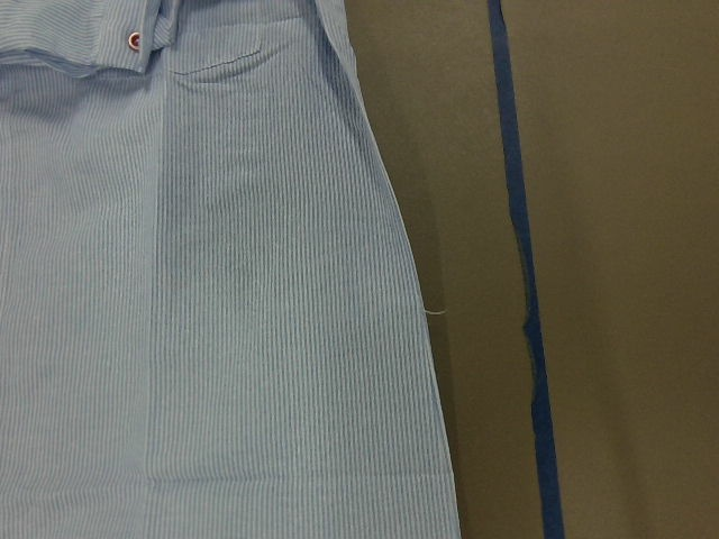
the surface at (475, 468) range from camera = 268 mm
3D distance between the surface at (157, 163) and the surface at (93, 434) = 159 mm
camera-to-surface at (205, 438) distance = 278 mm
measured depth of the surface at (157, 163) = 314 mm
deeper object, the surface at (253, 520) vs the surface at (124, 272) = the surface at (124, 272)
